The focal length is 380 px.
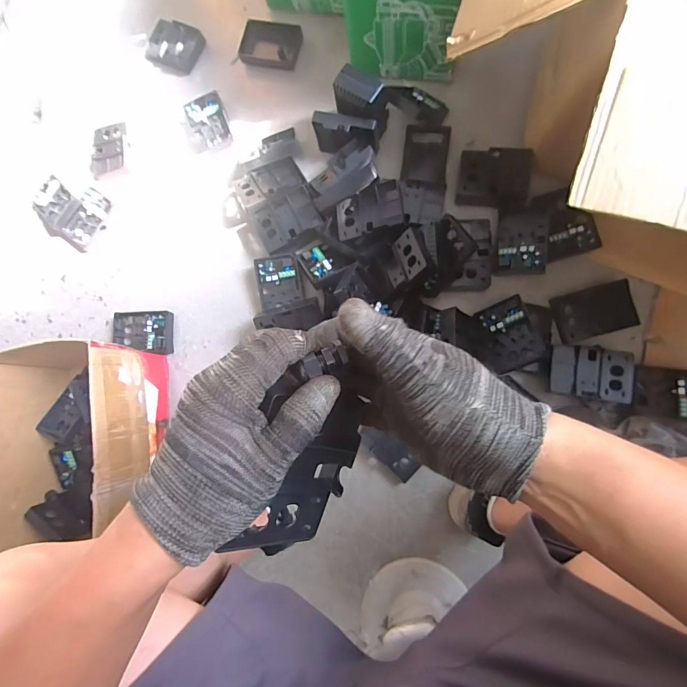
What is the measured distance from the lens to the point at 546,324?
693mm

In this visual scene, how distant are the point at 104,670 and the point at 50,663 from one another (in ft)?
0.095

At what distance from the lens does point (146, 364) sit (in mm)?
715

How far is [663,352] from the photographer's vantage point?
664 millimetres

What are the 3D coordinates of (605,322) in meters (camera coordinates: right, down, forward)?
(0.464, -0.037, 0.678)

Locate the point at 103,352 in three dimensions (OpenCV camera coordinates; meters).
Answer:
(-0.392, 0.015, 0.613)

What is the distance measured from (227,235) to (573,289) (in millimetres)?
676

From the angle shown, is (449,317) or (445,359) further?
(449,317)

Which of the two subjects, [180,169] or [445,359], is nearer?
[445,359]

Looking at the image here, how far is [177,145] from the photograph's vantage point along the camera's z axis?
816mm

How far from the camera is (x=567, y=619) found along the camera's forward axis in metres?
0.324

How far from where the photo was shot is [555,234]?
0.704m

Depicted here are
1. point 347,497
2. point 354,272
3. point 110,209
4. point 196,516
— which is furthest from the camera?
point 110,209

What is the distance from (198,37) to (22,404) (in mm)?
826

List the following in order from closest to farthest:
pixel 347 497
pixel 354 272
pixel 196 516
1. pixel 196 516
2. pixel 354 272
3. pixel 347 497

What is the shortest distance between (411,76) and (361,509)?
857 mm

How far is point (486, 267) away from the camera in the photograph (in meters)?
0.691

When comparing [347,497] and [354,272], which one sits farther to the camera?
[347,497]

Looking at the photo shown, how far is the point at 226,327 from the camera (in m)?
0.766

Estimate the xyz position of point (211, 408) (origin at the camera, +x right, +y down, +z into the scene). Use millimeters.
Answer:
(-71, 35, 204)

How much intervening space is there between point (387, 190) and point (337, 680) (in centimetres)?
69.8

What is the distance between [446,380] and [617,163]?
0.356 metres

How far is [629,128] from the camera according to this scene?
0.391 meters
